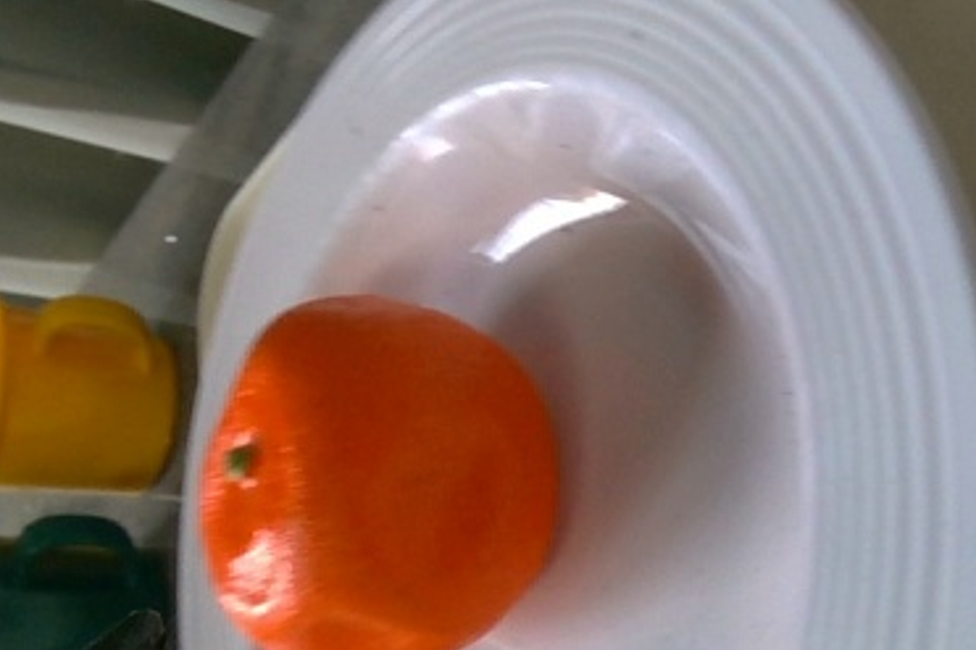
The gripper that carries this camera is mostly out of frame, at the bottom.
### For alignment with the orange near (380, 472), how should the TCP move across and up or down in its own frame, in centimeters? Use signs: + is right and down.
[-3.1, 2.7]

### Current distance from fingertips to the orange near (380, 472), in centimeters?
8.2

